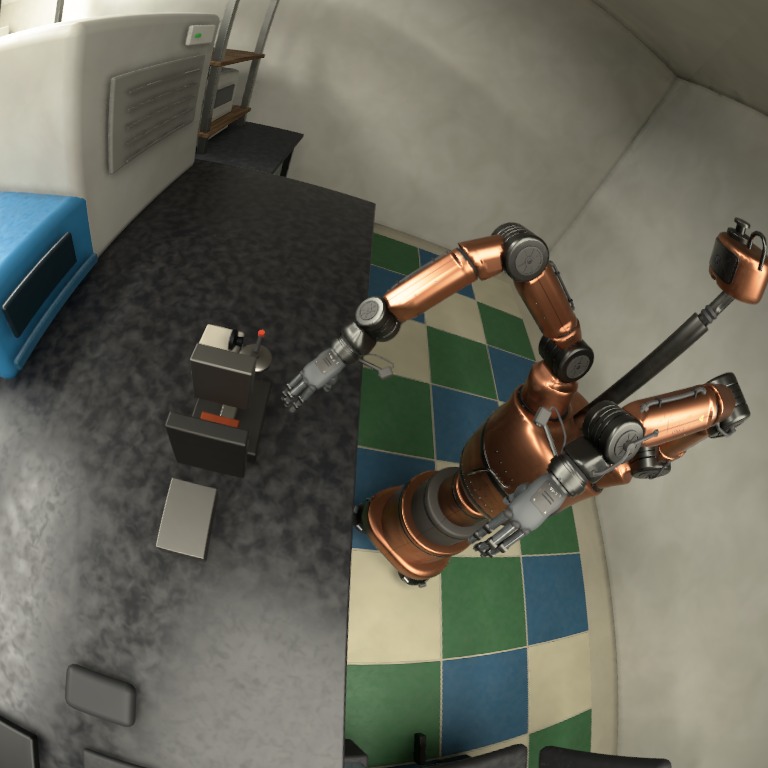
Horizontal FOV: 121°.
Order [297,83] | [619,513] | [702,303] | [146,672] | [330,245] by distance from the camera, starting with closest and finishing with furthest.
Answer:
1. [146,672]
2. [330,245]
3. [702,303]
4. [619,513]
5. [297,83]

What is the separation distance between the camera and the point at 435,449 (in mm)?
2268

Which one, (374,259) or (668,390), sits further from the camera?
(374,259)

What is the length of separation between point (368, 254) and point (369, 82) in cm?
213.8

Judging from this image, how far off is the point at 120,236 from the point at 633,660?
12.767 ft

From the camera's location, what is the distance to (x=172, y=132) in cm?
117.1

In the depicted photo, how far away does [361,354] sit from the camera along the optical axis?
68.2 cm

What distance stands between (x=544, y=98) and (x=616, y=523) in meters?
3.703

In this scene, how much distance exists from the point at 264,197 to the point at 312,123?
1761mm

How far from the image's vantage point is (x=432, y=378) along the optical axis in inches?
102.82

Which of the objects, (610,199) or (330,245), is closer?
(330,245)

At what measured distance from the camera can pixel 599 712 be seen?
1.451 metres

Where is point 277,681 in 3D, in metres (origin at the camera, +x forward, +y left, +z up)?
(0.626, 0.249, -0.696)

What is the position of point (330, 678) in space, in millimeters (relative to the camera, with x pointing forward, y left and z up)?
(672, 129, -712)

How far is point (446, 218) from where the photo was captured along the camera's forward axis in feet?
11.687

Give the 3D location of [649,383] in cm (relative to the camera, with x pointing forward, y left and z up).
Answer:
(227.0, -202.9, 0.4)

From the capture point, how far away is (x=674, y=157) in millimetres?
2050

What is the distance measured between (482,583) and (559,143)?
380.3cm

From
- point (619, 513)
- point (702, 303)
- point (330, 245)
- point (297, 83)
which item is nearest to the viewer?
point (330, 245)

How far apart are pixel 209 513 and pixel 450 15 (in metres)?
3.652

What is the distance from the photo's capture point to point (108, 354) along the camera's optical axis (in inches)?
36.05

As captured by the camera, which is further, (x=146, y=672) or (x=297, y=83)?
(x=297, y=83)

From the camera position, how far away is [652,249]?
2.357 m
